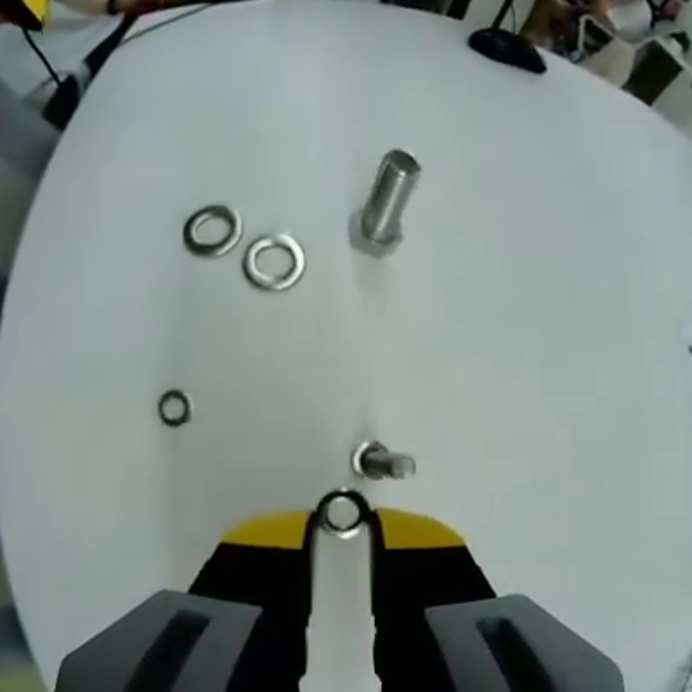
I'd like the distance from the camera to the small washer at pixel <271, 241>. 8.0 in
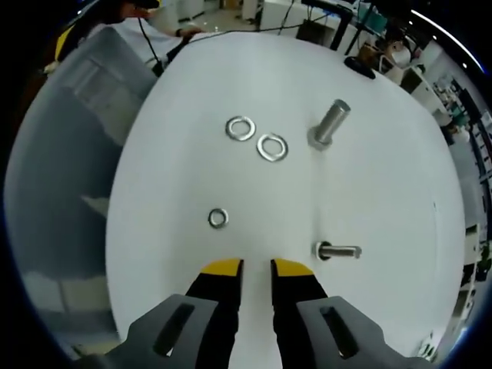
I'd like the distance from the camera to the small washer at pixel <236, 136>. 6.9 in
